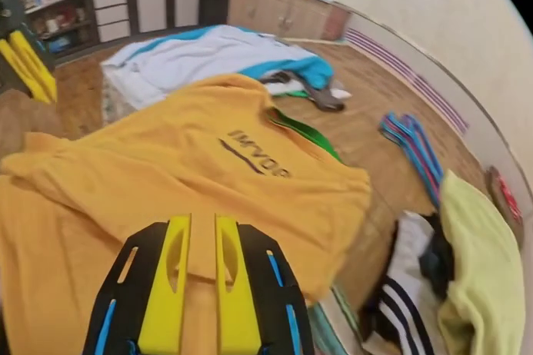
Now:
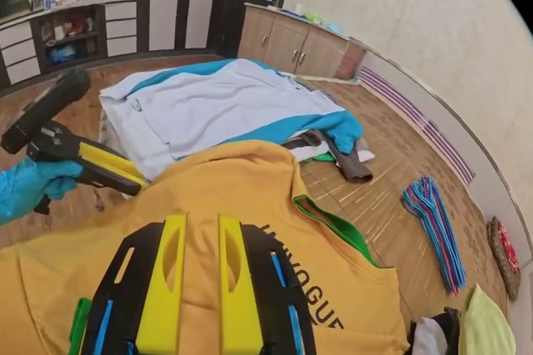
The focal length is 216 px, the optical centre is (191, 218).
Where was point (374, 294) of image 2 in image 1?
[347, 184]
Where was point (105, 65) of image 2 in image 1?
[101, 50]
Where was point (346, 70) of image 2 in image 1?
[332, 32]
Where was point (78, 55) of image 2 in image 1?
[73, 44]
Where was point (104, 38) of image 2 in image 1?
[96, 25]
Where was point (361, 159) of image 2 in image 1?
[336, 95]
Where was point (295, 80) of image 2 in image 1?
[276, 39]
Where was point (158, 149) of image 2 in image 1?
[153, 93]
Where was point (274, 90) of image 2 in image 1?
[253, 46]
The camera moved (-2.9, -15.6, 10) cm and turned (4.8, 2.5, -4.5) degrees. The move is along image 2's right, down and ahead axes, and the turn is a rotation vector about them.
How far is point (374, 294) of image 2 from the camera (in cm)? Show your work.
Match in image 1: (347, 184)
Lens distortion: too large to triangulate
Depth ≈ 30.4 cm
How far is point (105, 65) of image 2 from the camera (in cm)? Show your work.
Match in image 1: (101, 50)
Lens distortion: too large to triangulate
Depth ≈ 233.5 cm
